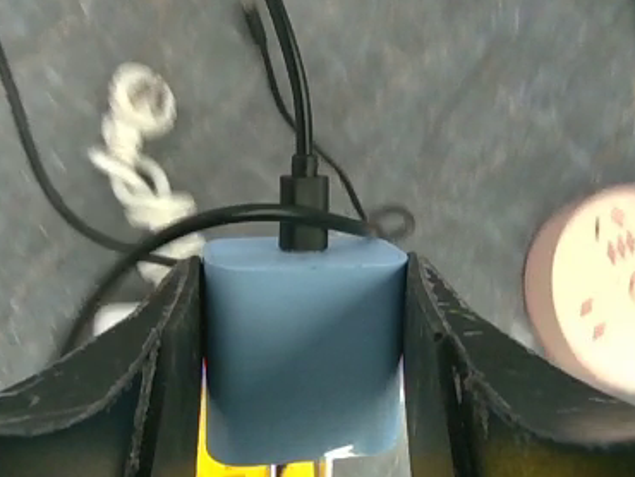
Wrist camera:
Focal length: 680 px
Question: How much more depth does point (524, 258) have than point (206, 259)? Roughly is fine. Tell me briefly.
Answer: Estimated 9 inches.

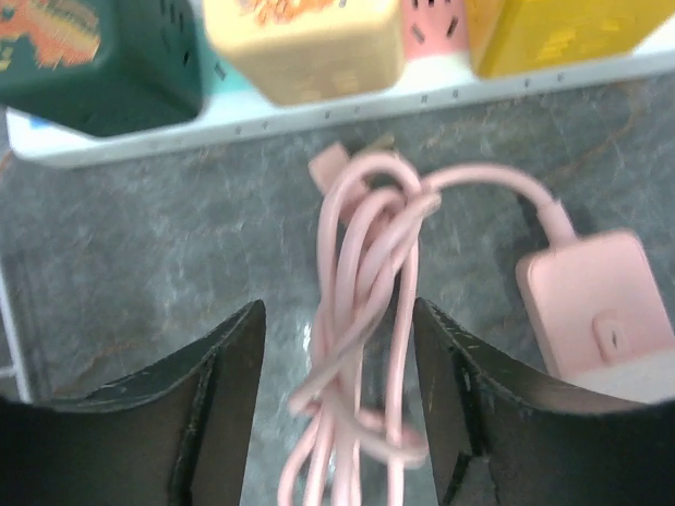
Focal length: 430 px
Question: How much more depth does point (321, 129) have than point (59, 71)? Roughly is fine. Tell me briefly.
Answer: Estimated 3 inches.

